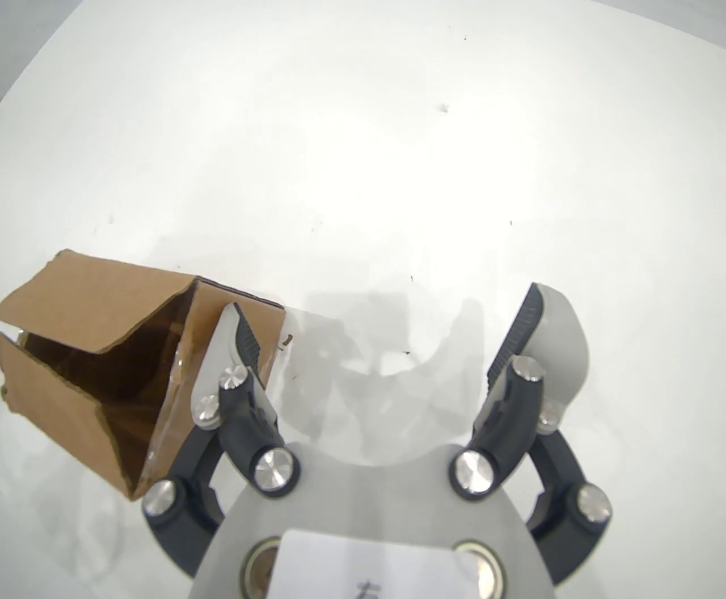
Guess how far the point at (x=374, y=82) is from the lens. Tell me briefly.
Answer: I'd say 22.0 centimetres.
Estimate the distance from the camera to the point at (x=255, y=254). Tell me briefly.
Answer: Roughly 19.1 centimetres.
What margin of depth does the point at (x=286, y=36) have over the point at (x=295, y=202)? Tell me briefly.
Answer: 4.3 centimetres farther.
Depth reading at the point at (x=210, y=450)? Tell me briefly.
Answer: Looks like 7.3 centimetres.
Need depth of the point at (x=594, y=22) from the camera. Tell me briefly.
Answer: About 22.1 centimetres.
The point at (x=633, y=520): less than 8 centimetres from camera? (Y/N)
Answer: N
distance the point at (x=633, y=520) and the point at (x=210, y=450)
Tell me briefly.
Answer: 21.5 centimetres or so.
